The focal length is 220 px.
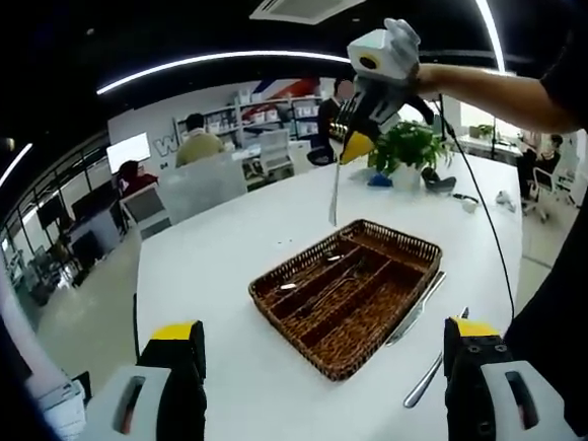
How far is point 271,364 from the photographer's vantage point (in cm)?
29.0

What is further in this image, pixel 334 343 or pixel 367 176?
pixel 367 176

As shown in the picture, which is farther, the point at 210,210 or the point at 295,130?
the point at 295,130

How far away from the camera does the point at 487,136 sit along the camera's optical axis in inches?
95.46

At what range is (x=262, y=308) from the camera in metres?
0.362

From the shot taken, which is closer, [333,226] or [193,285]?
[193,285]

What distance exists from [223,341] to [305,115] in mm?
5510

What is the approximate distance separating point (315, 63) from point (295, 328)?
5.888 m

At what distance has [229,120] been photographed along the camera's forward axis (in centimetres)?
457.2

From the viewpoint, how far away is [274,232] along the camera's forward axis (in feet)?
2.259

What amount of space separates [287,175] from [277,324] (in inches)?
110.22

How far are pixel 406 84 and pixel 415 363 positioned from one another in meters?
0.388

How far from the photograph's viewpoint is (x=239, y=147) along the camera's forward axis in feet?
16.020

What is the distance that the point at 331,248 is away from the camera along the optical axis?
52.0 centimetres

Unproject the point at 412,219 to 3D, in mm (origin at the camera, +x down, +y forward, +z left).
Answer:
(-7, 607, -373)

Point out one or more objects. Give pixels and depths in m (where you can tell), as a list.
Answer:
- brown wicker cutlery tray (294, 335)
- round white table (215, 277): 0.528 m
- cable (494, 229)
- potted plant (408, 145): 0.678 m
- thin metal utensil (334, 191)

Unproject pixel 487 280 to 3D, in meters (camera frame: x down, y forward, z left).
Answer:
(0.127, 0.314, -0.423)

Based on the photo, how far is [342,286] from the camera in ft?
1.366
